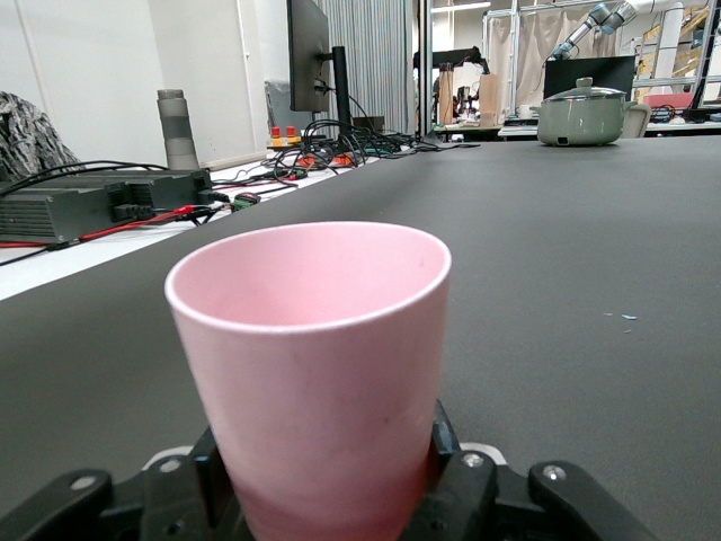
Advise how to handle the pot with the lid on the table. Keep it level and hold it steadily from both sides so the lid doesn't slide off.
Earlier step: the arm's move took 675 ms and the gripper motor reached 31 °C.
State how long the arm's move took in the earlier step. 675 ms
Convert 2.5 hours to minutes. 150 minutes
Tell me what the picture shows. A pink cup sits between black gripper fingers over a dark grey table, with a lidded pot, a monitor, tangled cables and a robot arm in the background.
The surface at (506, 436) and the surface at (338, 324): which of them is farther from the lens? the surface at (506, 436)
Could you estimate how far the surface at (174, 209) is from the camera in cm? 60.6 centimetres
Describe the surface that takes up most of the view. It is a wide, flat, dark grey tabletop.
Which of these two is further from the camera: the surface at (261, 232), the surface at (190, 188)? the surface at (190, 188)
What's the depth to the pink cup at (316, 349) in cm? 8.6 centimetres
